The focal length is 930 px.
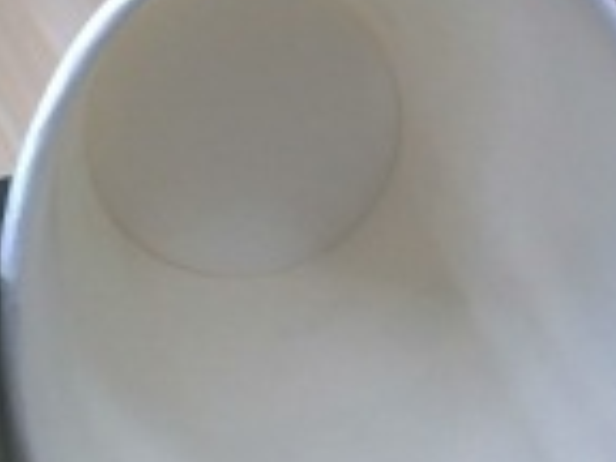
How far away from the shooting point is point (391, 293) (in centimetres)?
14.4

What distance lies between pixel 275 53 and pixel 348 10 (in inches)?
0.52

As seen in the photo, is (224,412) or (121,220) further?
(121,220)

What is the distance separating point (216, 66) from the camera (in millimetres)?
141

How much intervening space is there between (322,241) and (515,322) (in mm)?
54

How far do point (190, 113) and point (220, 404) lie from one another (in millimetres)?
48

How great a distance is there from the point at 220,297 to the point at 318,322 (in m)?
0.018

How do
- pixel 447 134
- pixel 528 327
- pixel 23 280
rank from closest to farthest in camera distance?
1. pixel 23 280
2. pixel 528 327
3. pixel 447 134

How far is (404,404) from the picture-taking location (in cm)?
12.0

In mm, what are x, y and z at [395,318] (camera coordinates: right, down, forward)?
(13, 13, 139)

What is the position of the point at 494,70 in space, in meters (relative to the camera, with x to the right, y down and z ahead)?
(0.021, -0.018, 0.106)

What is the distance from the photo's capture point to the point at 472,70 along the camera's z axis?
0.113 meters

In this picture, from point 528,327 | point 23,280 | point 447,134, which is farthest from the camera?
point 447,134

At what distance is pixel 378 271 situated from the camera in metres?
0.151

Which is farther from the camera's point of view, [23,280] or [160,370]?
[160,370]

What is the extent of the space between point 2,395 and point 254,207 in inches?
3.29

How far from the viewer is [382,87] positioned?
0.490 ft

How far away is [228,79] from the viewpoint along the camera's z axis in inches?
5.65

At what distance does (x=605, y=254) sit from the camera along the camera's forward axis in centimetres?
9.5

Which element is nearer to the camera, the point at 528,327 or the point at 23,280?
the point at 23,280

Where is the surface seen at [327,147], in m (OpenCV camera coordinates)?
(0.003, -0.014, 0.155)

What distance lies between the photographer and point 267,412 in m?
0.121
